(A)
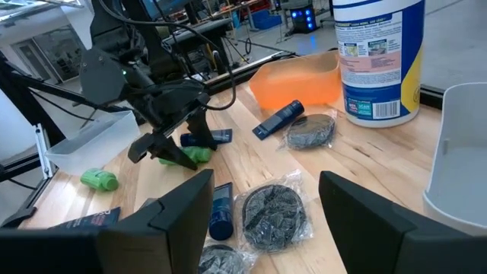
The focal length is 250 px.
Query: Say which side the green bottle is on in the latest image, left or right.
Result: Left.
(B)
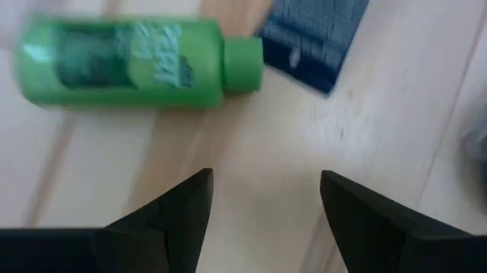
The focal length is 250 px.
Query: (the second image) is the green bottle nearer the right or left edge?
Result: Left.
